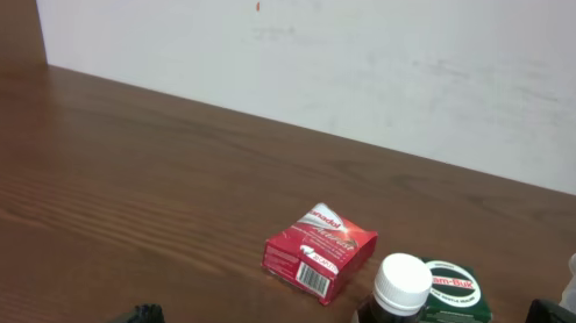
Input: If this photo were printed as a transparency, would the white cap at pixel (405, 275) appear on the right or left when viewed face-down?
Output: left
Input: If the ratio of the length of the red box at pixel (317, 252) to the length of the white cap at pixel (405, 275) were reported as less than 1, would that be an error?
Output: yes
